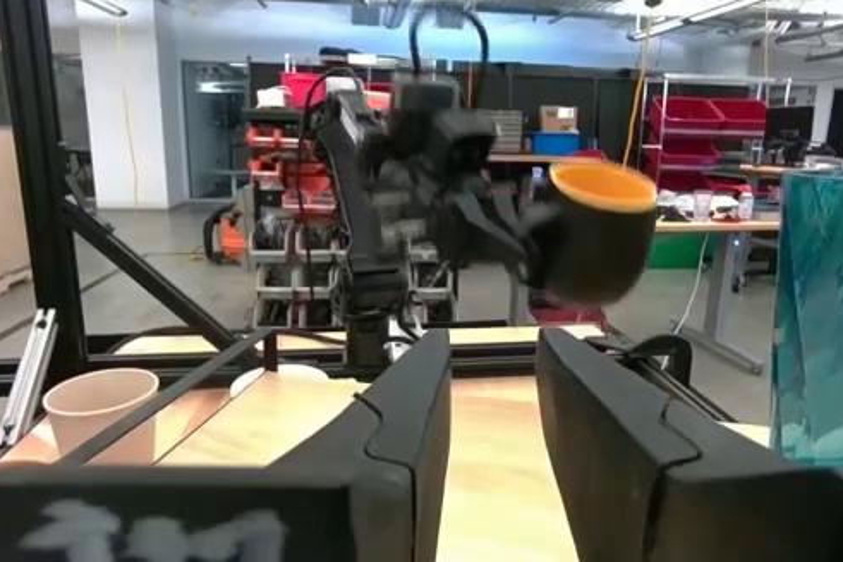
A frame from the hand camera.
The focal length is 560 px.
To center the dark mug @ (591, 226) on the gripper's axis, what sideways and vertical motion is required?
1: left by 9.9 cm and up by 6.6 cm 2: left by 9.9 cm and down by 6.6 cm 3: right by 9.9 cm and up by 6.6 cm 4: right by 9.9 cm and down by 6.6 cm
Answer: 4
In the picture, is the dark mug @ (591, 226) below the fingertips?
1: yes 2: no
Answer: 2
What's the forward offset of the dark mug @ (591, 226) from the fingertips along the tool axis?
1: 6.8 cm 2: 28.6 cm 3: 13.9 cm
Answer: 2
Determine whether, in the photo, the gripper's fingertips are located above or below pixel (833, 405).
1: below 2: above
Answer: 2
